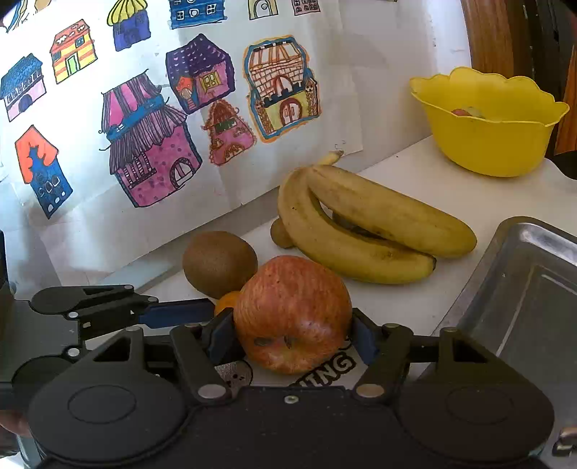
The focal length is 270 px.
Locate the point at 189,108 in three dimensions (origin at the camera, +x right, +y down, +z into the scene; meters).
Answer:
(-0.086, -0.119, 0.195)

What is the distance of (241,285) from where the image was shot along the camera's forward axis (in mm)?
194

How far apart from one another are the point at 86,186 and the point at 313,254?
0.20 meters

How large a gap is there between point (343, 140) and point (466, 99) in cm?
22.5

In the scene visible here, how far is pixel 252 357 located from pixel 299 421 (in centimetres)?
8.9

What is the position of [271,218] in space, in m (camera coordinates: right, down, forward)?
(-0.022, -0.033, 0.289)

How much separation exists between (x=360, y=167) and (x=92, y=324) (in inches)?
13.01

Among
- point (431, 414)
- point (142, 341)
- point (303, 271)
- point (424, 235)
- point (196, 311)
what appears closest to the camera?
point (431, 414)

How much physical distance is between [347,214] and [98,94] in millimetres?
218

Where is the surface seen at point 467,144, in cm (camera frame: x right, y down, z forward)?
(19.4, -11.5, 23.5)

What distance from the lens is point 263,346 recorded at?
0.12m

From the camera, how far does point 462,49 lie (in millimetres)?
277

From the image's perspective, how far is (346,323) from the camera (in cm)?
12.6

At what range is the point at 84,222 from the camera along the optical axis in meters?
0.18

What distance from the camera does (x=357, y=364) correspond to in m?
0.15

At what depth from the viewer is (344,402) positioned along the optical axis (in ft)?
0.17

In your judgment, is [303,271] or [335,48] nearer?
[303,271]

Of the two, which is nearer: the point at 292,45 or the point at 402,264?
the point at 402,264

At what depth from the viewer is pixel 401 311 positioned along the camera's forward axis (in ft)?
0.55

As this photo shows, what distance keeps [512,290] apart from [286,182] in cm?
20.6

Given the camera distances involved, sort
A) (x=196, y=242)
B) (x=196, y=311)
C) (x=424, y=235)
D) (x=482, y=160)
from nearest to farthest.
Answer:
(x=424, y=235), (x=196, y=311), (x=196, y=242), (x=482, y=160)

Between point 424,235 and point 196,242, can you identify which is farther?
point 196,242

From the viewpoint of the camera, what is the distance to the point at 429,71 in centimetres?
33.0
